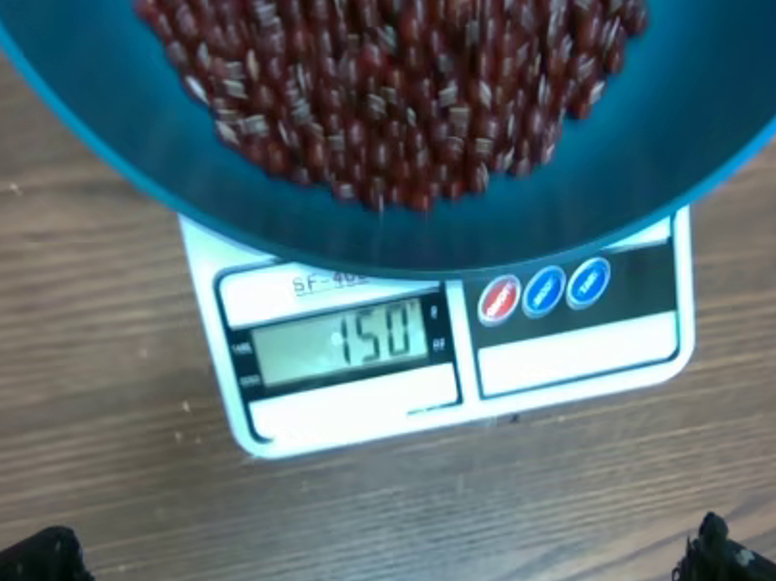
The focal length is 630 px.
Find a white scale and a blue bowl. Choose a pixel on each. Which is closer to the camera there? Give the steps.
White scale: pixel (361, 358), depth ≈ 19.6 cm
Blue bowl: pixel (732, 54), depth ≈ 12.9 cm
Compare the depths: 12.9 < 19.6
Closer: blue bowl
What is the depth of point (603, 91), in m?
0.160
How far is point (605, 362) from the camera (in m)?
0.203
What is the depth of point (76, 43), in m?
0.118
